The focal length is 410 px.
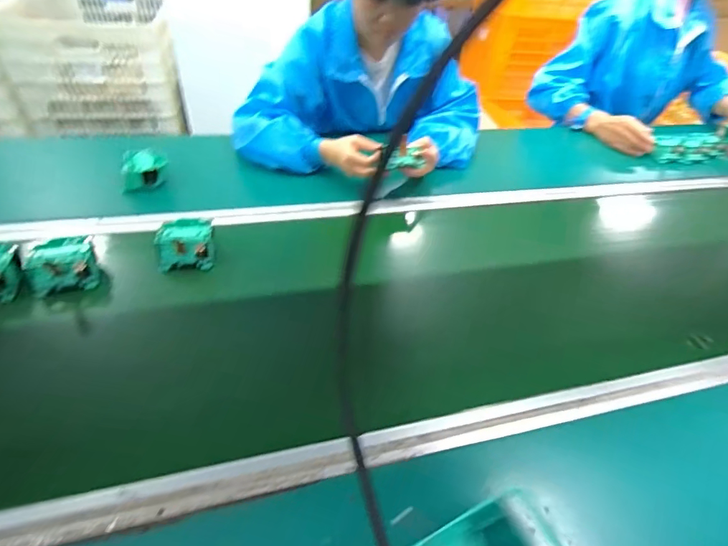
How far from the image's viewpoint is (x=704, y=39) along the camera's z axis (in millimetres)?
1116

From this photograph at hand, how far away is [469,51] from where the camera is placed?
6.947ft

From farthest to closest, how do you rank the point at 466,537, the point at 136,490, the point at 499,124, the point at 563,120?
the point at 499,124
the point at 563,120
the point at 136,490
the point at 466,537

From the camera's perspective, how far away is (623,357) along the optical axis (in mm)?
624

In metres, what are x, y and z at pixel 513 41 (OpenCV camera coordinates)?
(0.738, -1.142, 2.015)

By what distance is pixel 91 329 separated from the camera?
63.4cm

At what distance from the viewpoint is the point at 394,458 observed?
0.44 m

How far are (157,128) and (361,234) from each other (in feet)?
3.52

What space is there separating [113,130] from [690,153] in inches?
70.60

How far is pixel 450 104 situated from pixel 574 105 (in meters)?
0.44

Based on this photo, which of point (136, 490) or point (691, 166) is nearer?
point (136, 490)

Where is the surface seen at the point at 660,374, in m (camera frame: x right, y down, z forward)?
(0.406, 0.138, 0.550)

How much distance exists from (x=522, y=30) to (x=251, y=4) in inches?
51.11

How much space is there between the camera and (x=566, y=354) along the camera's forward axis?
0.65m

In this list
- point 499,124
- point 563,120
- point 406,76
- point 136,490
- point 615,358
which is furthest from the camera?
point 499,124

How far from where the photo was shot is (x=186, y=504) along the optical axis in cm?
40.1

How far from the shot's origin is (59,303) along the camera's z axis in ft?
1.93

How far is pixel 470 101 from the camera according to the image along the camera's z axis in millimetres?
947

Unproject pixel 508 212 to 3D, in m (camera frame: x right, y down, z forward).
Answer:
(0.460, -0.191, 1.293)

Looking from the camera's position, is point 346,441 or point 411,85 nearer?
point 346,441

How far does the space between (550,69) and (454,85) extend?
39.1 cm

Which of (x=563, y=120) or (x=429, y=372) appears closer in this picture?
(x=429, y=372)

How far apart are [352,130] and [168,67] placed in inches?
33.52
